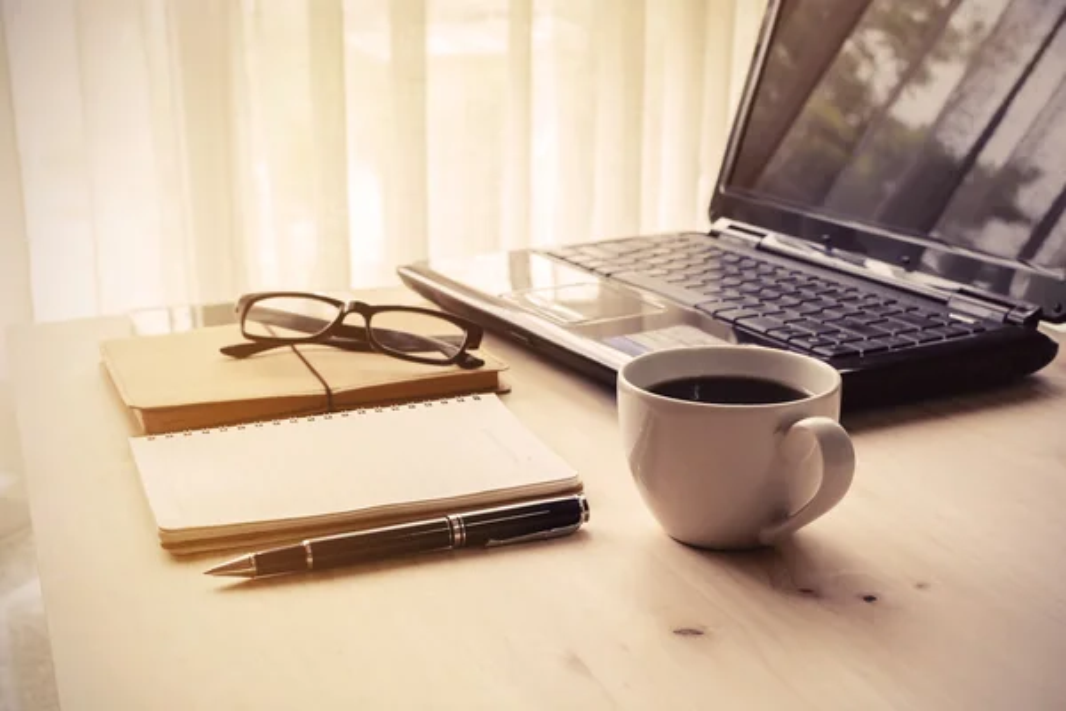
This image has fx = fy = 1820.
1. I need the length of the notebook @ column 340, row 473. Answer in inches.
It measures roughly 6.5 in.
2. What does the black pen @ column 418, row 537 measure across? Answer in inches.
0.4 in or so.
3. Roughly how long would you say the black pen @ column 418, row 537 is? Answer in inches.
My estimate is 5.7 in.
